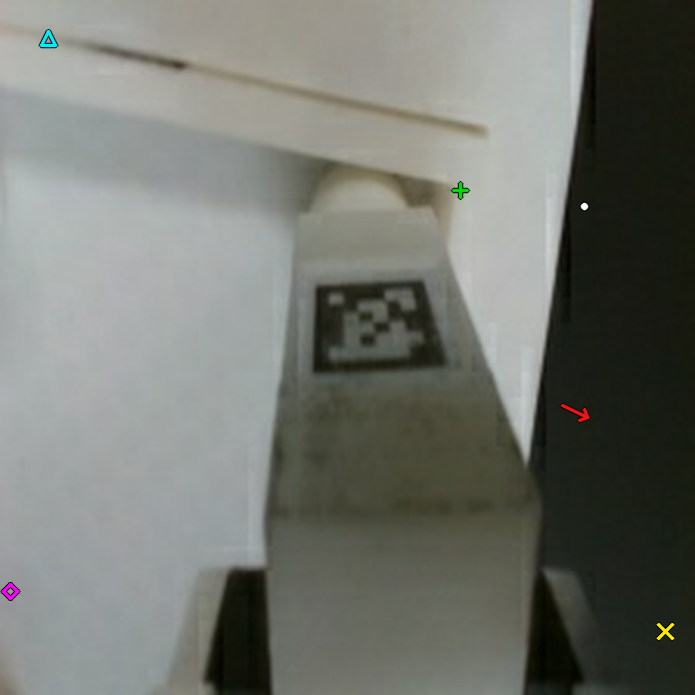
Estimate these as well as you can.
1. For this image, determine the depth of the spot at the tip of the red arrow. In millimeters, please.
160 mm
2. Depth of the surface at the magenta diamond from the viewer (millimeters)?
161 mm
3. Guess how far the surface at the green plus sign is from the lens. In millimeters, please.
115 mm
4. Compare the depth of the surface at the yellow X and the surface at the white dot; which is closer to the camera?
The surface at the white dot
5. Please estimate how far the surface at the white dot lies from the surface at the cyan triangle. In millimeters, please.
141 mm
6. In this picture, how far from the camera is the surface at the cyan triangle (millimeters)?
105 mm
